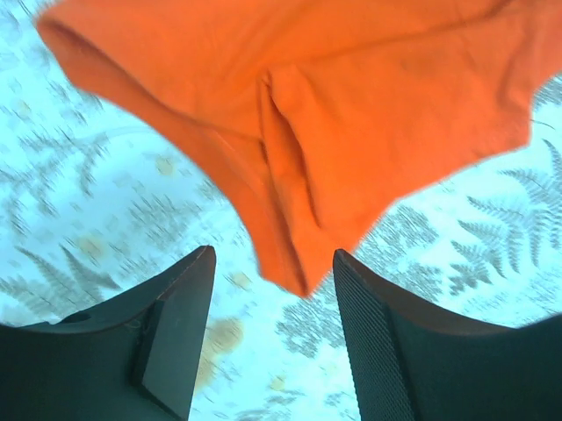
How much distance separates the camera from the surface at (310, 42), in cm?
Maybe 21.3 cm.
Is the camera closer to the surface at (226, 385) than to the surface at (111, 396)? Answer yes or no.
no
The surface at (170, 401) is how far from the surface at (273, 67), in cm?
Roughly 18.6 cm in a straight line.
Is the surface at (460, 190) at a shallower depth than the surface at (170, 401)? Answer yes or no.
no
what depth is the surface at (273, 67) at
Give it in cm.
The surface at (273, 67) sits about 21.1 cm away.
Work out how far the surface at (226, 385) is from the surface at (111, 396). Give it in cm.
Around 24.7 cm.
how far is the surface at (393, 146) from the surface at (310, 42) in real life
Give it in cm.
Straight line: 8.4 cm.
